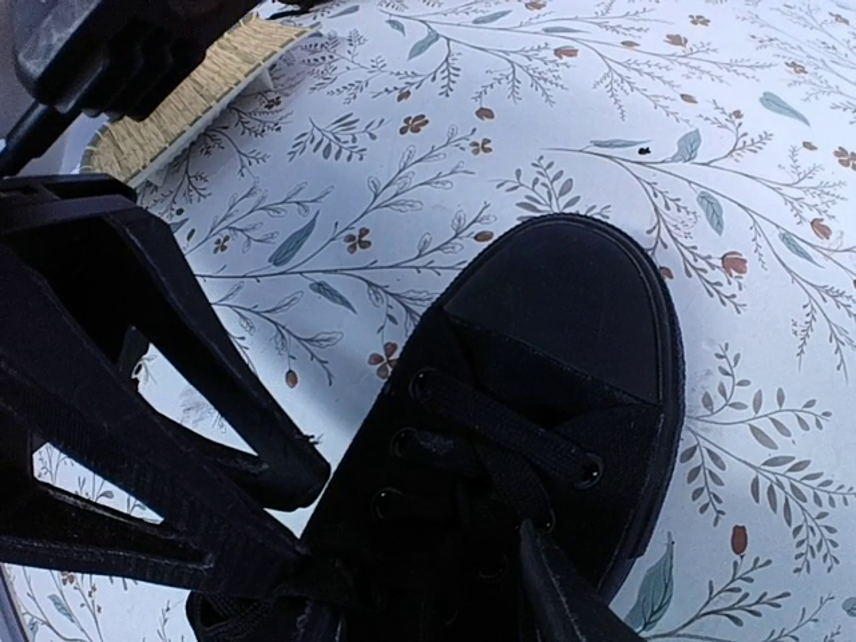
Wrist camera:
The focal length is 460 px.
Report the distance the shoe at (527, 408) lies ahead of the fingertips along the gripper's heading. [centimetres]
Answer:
2.5
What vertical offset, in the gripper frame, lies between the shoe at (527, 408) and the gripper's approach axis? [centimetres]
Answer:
up 2.2
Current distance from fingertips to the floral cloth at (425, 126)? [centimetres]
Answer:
20.7
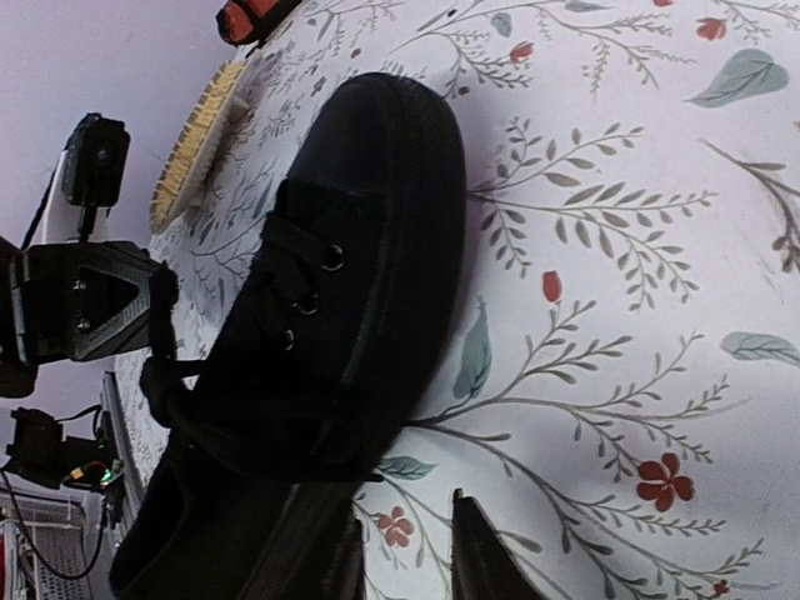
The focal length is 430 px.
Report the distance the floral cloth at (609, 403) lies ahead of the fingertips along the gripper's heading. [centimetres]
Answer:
1.4
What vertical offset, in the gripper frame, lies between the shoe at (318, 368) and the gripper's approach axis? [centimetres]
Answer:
up 1.3
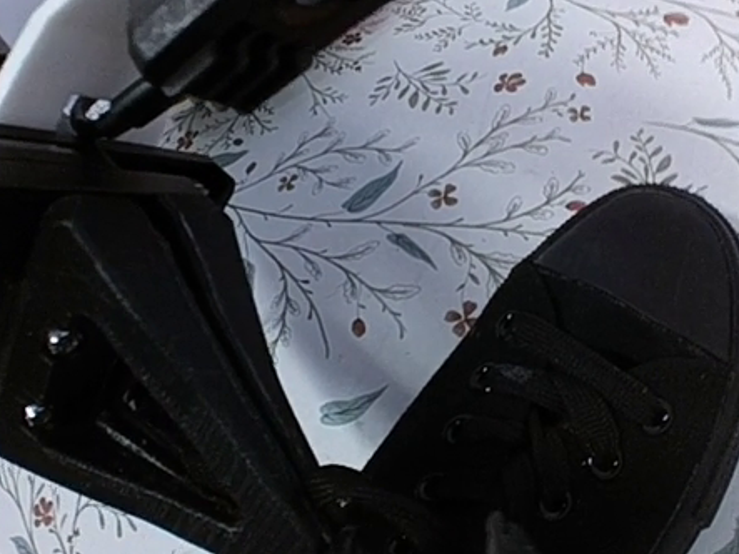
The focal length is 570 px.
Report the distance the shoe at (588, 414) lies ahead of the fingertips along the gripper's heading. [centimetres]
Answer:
3.9
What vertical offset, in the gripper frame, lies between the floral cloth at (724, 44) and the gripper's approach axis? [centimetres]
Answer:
up 8.0
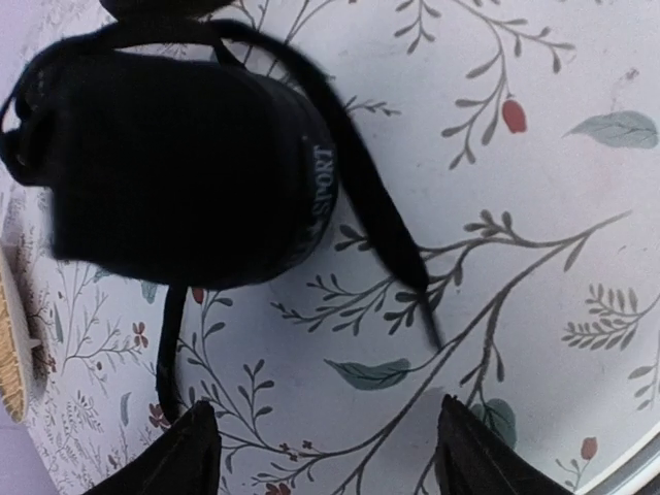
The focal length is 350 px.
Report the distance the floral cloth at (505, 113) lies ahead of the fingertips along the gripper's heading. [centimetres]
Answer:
3.4
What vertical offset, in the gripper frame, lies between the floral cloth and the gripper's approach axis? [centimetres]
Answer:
up 8.3
